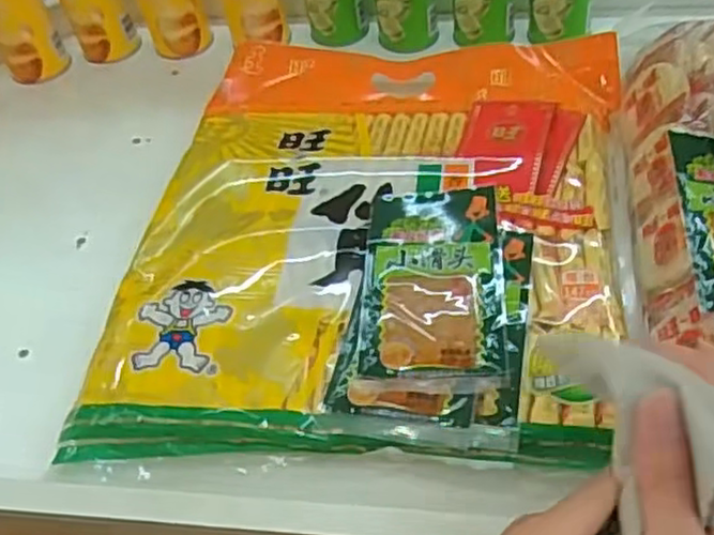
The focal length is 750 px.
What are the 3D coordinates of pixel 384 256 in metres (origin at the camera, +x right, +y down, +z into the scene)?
(0.020, -0.008, 0.547)

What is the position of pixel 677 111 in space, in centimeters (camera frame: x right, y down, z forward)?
(26.1, -12.7, 59.6)

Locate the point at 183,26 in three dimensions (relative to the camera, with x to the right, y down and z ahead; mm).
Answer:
(-190, -265, 835)

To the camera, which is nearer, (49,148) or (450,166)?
(450,166)

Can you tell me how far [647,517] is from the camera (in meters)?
0.30

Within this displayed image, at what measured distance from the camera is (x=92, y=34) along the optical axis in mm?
849

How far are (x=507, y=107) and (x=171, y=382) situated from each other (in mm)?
371

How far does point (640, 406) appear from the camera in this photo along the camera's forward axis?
0.30 meters

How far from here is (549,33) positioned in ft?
2.52

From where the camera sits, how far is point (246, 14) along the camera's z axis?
81.2 centimetres

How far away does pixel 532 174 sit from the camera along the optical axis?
597mm

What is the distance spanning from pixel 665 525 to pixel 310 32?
28.02 inches

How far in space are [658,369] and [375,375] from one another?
21.4 centimetres

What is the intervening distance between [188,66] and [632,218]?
20.63 inches

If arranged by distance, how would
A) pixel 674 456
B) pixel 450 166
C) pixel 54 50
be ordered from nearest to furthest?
pixel 674 456
pixel 450 166
pixel 54 50

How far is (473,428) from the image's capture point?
458 mm

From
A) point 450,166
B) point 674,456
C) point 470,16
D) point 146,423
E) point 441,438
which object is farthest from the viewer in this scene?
point 470,16

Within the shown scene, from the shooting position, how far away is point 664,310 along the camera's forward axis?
502 mm

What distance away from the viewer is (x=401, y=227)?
56.2 centimetres

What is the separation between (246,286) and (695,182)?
33.0cm

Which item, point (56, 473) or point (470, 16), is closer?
point (56, 473)

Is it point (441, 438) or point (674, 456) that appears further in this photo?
point (441, 438)

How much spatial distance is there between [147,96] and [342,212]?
35.2cm
